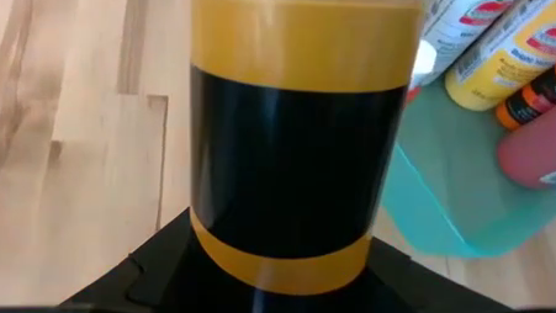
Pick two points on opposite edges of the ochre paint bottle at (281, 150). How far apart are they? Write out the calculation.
Real size ≈ 3.2 cm
Edges: (190, 147), (390, 154)
Apparent size = √((390 − 190)² + (154 − 147)²) = 200 px
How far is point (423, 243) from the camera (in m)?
0.273
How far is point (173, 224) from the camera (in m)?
0.094
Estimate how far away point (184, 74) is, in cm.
33.7
